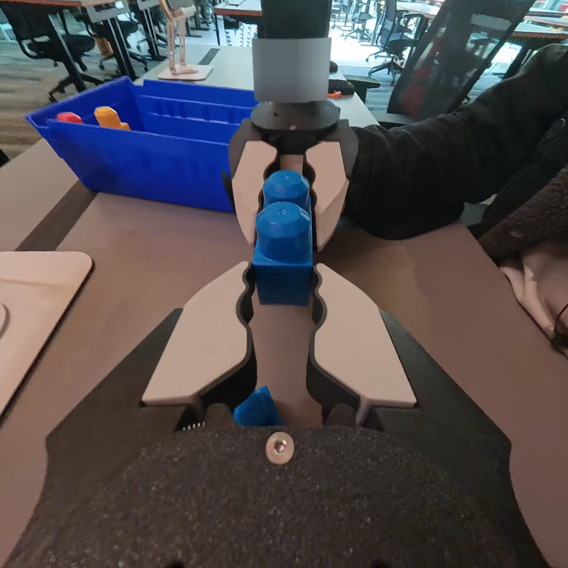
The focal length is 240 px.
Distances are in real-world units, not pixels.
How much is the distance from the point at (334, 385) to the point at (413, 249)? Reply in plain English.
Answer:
Close to 31 centimeters.
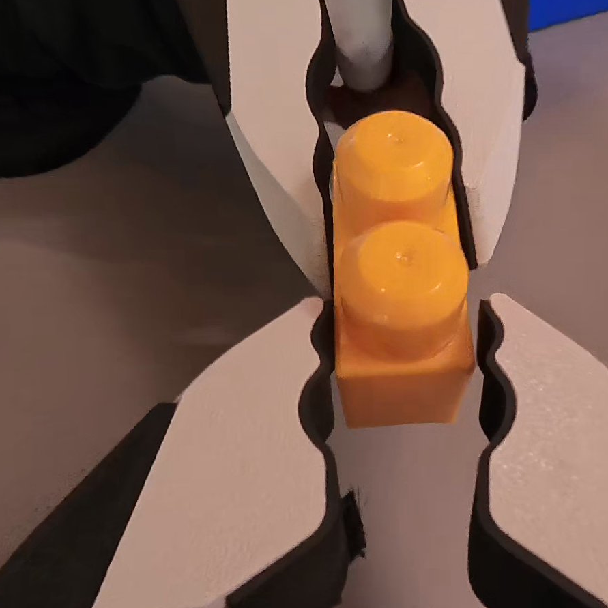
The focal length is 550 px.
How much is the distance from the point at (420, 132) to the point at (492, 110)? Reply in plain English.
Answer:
Close to 4 centimeters.
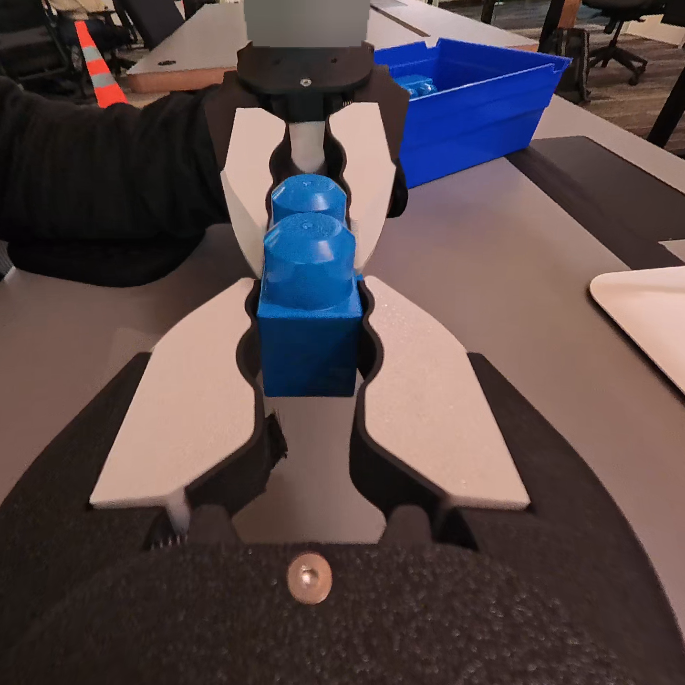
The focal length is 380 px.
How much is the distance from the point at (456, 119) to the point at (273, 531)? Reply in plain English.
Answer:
Close to 42 centimeters.
